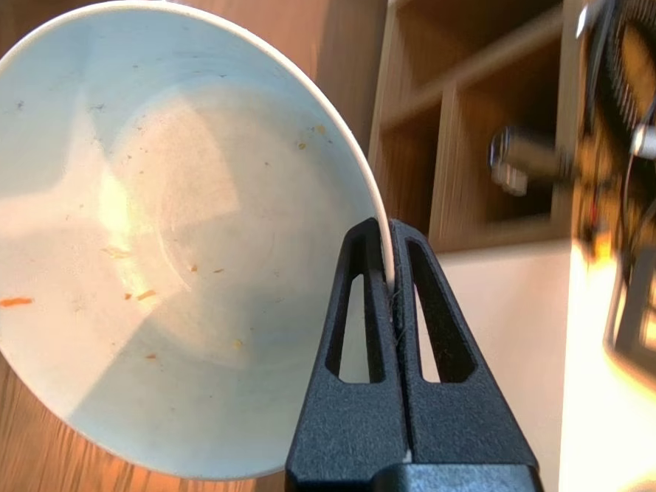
depth of point (642, 426)
Use m.
0.360m

Which is farther away in this picture, point (384, 81) or point (638, 141)?
point (384, 81)

distance point (496, 257) and point (609, 287)
Use m.
0.087m

What's the depth to point (496, 257) (m)?
0.394m

Depth to point (645, 324), please. Use m.
0.354m

Please report the distance between the lens and point (609, 287). Use m.
0.352m

distance camera point (556, 335)
Use m.
0.335m

